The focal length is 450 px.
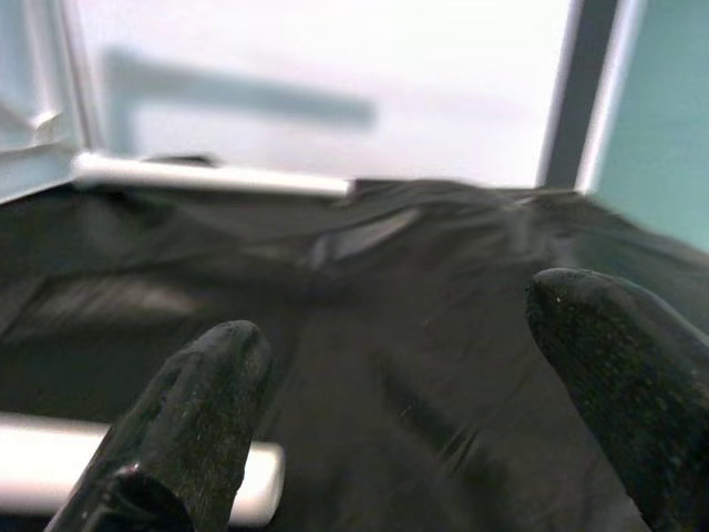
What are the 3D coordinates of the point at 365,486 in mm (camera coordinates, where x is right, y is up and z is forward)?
(4, -97, 192)

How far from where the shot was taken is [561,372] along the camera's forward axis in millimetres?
90

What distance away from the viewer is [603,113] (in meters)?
0.760

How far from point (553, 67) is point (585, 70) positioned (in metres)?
0.055

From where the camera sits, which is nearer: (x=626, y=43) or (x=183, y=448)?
(x=183, y=448)

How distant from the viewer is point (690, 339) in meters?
0.065

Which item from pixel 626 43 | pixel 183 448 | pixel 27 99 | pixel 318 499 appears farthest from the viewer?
pixel 626 43

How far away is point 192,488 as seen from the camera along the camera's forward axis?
62 millimetres

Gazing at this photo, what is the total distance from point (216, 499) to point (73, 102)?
65.3cm

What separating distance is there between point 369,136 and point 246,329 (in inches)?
28.27

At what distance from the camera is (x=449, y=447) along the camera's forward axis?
22.0 centimetres

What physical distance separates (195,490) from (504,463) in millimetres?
187

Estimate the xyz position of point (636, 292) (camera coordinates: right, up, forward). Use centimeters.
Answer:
(4.8, -0.5, 7.6)

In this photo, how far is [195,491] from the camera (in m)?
0.063

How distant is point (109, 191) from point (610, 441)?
61.9 cm

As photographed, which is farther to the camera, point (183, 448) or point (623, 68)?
point (623, 68)

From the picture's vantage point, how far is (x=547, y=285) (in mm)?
93

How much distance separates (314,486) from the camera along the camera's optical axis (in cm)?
18.8

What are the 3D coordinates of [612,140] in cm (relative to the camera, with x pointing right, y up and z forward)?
(44.4, 20.6, 77.5)

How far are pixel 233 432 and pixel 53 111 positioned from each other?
59.2cm

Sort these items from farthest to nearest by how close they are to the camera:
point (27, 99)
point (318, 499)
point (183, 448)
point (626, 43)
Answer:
point (626, 43) > point (27, 99) > point (318, 499) > point (183, 448)

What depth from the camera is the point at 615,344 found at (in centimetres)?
7.1

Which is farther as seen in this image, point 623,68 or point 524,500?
point 623,68
